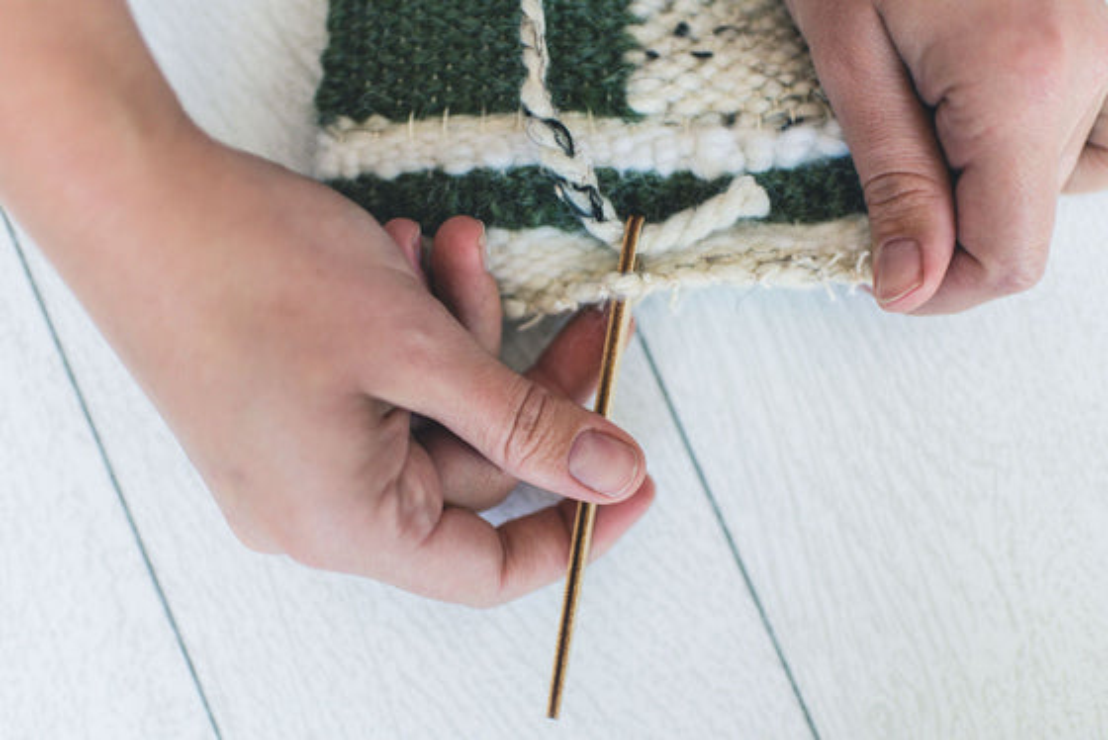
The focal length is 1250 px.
The distance between the camera and the point at <808, 396> comes out to 30.9 centimetres.
Relative to the camera, the brass weaving needle sits at a depth of 27.8 centimetres.
A straight line from the point at <117, 321> to the brass weaving needle located at <590, 509> would be 11.0 centimetres long.
The point at <986, 525> lies at roughly 30.4 centimetres from the camera.
In this image, the depth of the point at <117, 321> is roughly 26.6 centimetres.
Along the camera's viewing axis, the point at <491, 175> is 29.7 centimetres out.
The point at <986, 525> lies at a distance from the point at <808, 396> of about 5.3 centimetres.
